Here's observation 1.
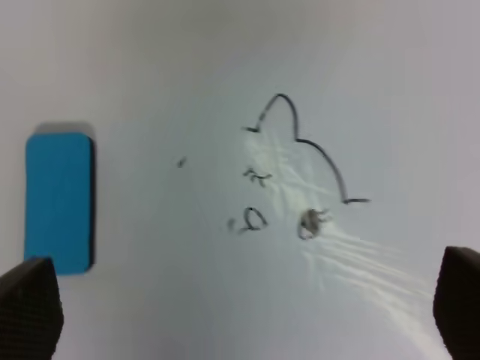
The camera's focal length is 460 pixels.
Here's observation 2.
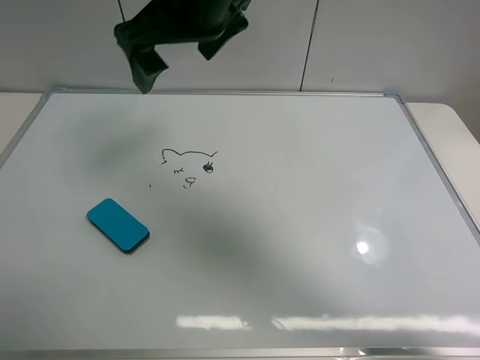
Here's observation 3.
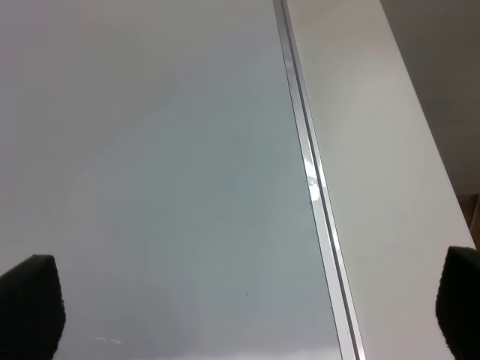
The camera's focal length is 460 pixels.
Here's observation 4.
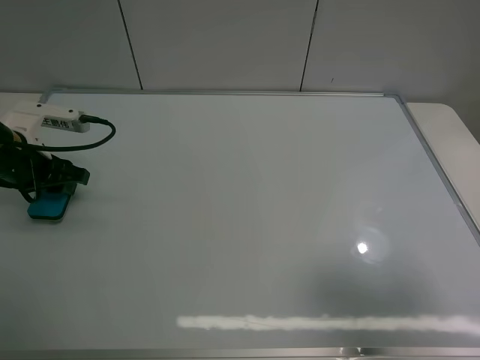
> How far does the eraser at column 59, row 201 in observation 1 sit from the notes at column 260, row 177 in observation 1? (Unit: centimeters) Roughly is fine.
15cm
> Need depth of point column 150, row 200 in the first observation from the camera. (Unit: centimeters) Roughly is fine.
35cm
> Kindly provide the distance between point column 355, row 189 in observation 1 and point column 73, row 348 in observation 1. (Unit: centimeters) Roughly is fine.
24cm
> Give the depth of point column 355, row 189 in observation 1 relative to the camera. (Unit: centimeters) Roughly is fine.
35cm
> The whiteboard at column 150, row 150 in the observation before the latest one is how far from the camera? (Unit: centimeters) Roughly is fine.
50cm
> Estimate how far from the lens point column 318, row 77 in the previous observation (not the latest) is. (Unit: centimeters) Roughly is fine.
59cm
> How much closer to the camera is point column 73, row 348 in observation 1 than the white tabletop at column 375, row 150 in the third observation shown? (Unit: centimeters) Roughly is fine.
19cm
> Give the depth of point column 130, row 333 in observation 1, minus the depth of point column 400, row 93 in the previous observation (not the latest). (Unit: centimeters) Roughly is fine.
-25cm
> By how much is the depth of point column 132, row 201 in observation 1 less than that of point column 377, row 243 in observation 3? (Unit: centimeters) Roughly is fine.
9cm
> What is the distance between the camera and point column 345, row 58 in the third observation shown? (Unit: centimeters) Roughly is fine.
62cm
